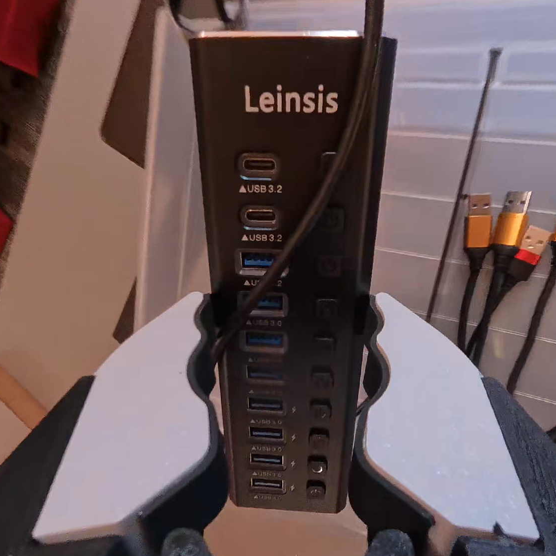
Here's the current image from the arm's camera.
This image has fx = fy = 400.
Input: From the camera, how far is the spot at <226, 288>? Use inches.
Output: Maybe 5.0 in.
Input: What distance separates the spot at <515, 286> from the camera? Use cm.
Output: 22.8 cm or so.
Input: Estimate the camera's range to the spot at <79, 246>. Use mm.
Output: The depth is 377 mm.
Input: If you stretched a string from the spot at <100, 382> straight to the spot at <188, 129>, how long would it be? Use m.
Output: Roughly 0.170 m in a straight line.
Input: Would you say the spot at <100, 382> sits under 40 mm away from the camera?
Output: No
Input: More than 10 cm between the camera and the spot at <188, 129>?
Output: Yes
